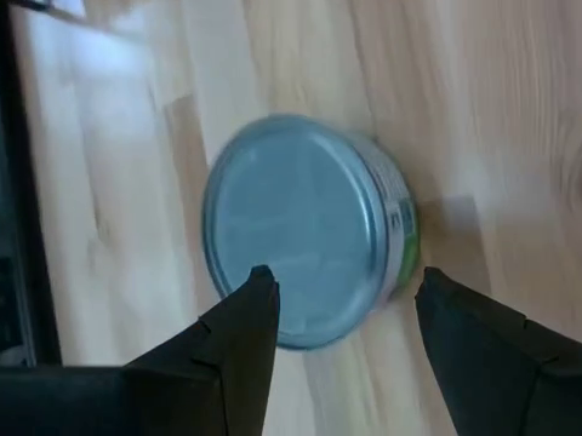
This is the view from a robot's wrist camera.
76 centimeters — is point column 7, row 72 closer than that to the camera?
Yes
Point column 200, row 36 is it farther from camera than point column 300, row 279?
Yes
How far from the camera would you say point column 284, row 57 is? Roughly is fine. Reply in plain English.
Depth: 18 centimeters.
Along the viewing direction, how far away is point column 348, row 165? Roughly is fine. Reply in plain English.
The depth is 12 centimeters.
